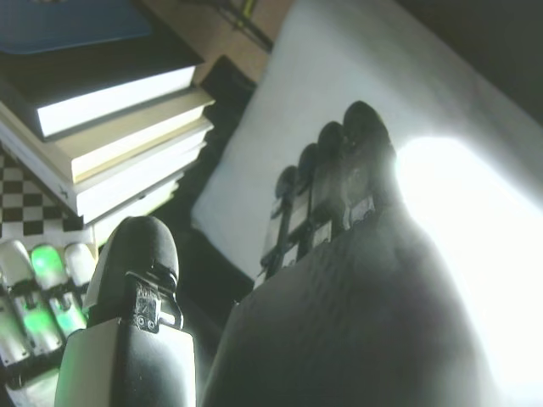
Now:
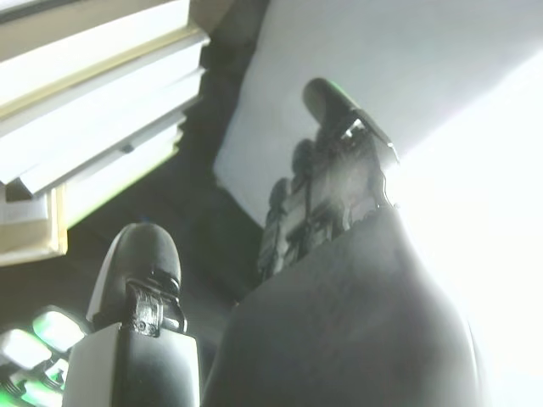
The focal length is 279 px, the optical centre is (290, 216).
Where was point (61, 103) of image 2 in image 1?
[123, 167]
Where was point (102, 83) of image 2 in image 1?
[147, 155]
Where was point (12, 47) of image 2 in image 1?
[108, 136]
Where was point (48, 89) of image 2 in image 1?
[116, 159]
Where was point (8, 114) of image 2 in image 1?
[93, 174]
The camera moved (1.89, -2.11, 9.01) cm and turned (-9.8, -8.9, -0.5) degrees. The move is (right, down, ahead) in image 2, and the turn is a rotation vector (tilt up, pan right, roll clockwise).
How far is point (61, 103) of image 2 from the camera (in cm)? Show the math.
Same point in image 1: (123, 167)
Lens distortion: small
With the camera's turn undone = (123, 167) rotated by (9.8, 8.9, 0.5) degrees = (172, 120)
Disparity in x = 172 - 61 = 111 px
Pixels from centre = 172 - 290 = -118 px
Depth = (focal length * move right - pixels from centre * move ahead) / disparity = (279 * 1.89 - (-118) * 9.01) / 111 = (527.31 - (-1063.18)) / 111 = 1590.49 / 111 = 14.3 cm
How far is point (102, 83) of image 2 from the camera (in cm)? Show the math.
Same point in image 1: (147, 155)
Lens distortion: small
With the camera's turn undone = (147, 155) rotated by (9.8, 8.9, 0.5) degrees = (193, 107)
Disparity in x = 193 - 102 = 91 px
Pixels from centre = 193 - 290 = -97 px
Depth = (focal length * move right - pixels from centre * move ahead) / disparity = (279 * 1.89 - (-97) * 9.01) / 91 = (527.31 - (-873.97)) / 91 = 1401.28 / 91 = 15.4 cm
